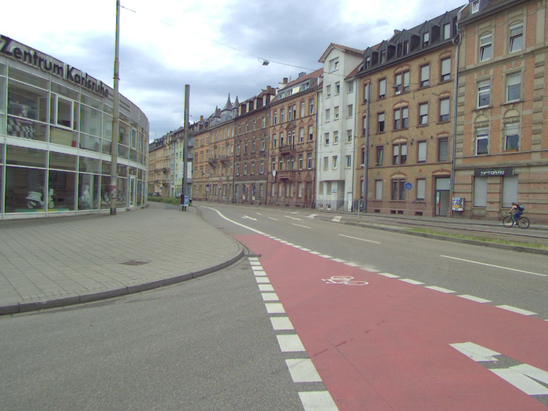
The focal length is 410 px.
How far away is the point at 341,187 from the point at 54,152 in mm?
33824

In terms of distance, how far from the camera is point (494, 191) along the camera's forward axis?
3103 cm

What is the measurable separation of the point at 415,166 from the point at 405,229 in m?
21.4

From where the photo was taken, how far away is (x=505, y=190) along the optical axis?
30540 millimetres

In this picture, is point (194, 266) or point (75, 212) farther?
point (75, 212)

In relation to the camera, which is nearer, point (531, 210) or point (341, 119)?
point (531, 210)

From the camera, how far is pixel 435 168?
35537 millimetres

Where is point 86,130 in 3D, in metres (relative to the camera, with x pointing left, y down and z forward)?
(10.09, -3.86, 21.47)

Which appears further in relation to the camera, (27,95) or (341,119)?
(341,119)

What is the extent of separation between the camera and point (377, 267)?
8.98 m

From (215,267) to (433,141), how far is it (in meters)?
31.7

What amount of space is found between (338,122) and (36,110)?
33.2 metres

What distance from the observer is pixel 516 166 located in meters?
29.6

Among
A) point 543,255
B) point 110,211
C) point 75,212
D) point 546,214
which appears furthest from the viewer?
point 546,214

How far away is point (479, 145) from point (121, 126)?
29.4 m

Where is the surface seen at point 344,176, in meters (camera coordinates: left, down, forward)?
(-7.96, -3.14, 46.11)

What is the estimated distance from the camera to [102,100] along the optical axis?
22843 mm

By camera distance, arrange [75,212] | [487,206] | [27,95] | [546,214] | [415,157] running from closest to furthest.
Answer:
[27,95] < [75,212] < [546,214] < [487,206] < [415,157]

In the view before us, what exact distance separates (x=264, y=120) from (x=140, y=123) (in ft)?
112

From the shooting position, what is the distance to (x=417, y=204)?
1464 inches

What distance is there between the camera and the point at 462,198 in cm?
3322

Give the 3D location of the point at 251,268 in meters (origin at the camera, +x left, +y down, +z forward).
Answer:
(0.49, 1.28, 8.71)

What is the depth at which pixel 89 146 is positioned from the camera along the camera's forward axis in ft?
72.1
